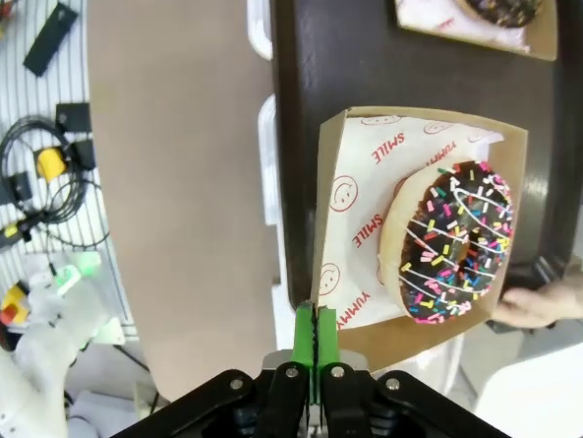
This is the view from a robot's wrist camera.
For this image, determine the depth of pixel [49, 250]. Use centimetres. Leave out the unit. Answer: 66.4
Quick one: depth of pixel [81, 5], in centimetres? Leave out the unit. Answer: 51.6
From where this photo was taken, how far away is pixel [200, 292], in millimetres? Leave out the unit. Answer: 555
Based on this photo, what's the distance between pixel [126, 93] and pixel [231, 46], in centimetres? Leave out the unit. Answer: 16.3
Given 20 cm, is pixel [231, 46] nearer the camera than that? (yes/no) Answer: no
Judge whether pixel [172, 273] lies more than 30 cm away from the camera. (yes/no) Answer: yes
